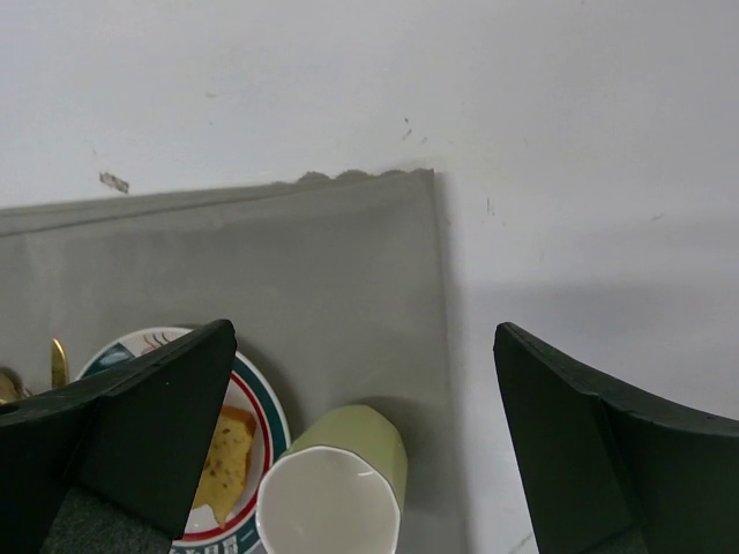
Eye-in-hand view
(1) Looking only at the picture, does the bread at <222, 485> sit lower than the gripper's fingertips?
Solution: yes
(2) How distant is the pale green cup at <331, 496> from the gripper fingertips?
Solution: 15.8 cm
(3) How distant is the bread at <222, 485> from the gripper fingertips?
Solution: 26.6 cm
